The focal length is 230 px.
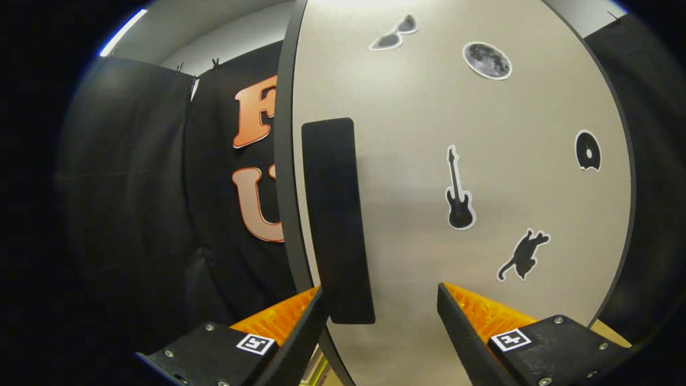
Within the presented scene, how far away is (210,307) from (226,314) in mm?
79

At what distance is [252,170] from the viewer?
0.764 m

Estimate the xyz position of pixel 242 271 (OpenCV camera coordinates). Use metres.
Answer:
(-0.405, 0.346, 0.784)

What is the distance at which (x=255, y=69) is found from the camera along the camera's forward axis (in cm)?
77.4

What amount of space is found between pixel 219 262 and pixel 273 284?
0.274m

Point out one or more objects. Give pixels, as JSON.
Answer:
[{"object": "long black vertical handle", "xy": [337, 220]}, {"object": "beige shoe cabinet door", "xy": [444, 144]}]

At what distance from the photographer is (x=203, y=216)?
825 millimetres

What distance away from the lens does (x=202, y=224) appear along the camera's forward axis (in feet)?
2.679

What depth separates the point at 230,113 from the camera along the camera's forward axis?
0.801 meters

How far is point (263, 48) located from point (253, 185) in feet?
2.299

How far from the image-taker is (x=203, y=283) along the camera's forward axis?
0.756 meters

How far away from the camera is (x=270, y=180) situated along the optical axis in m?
0.743

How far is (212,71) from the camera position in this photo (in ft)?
2.764

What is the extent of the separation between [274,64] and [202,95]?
0.420 m

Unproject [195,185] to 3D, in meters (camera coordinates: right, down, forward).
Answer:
(-0.633, -0.036, 0.820)
